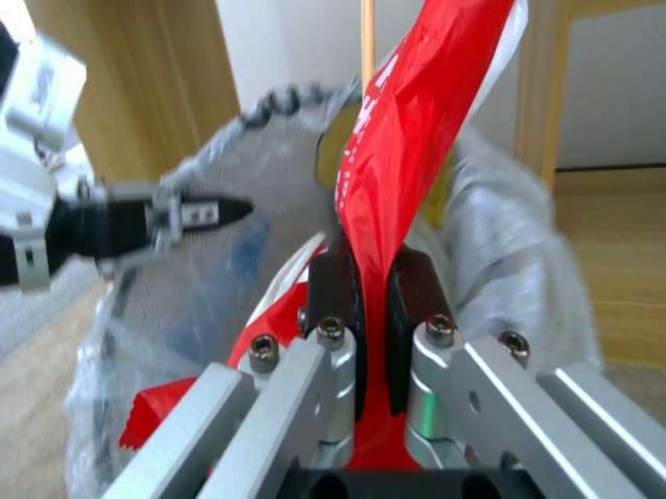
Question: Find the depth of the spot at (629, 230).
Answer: From the lens, the spot at (629, 230) is about 616 mm away.

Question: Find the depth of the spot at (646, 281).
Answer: From the lens, the spot at (646, 281) is about 526 mm away.

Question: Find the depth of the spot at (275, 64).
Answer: From the lens, the spot at (275, 64) is about 1091 mm away.

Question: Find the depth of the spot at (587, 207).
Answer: From the lens, the spot at (587, 207) is about 694 mm away.

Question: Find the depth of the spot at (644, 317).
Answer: From the lens, the spot at (644, 317) is about 520 mm away.

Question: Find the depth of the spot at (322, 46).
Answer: From the lens, the spot at (322, 46) is about 1015 mm away.

